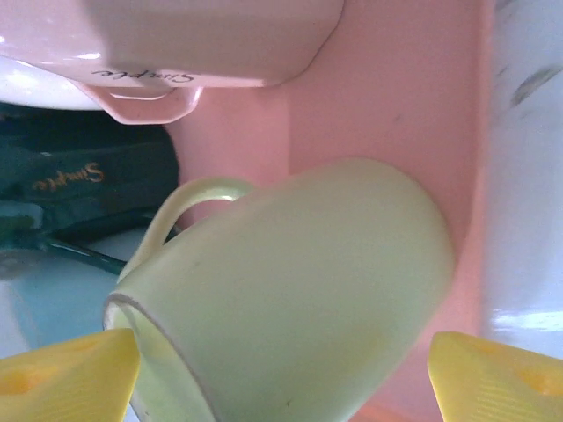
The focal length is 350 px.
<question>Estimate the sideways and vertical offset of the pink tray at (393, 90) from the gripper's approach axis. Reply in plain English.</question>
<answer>To line the gripper up with the pink tray at (393, 90) in its own frame, it should move 4.0 centimeters right and 6.0 centimeters up.</answer>
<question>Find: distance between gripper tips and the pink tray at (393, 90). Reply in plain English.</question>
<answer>Measured from the fingertips, the pink tray at (393, 90) is 9.8 centimeters away.</answer>
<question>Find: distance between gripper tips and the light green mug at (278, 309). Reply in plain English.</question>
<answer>Measured from the fingertips, the light green mug at (278, 309) is 2.0 centimeters away.</answer>
